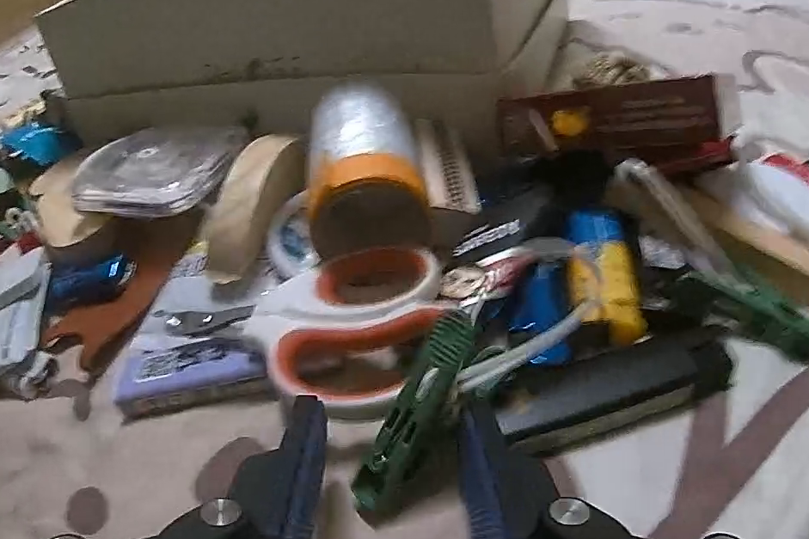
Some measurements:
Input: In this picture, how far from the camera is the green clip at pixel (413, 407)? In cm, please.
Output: 12.2 cm.
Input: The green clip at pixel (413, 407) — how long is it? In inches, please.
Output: 2.2 in.
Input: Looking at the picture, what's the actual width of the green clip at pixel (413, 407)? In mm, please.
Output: 15 mm.
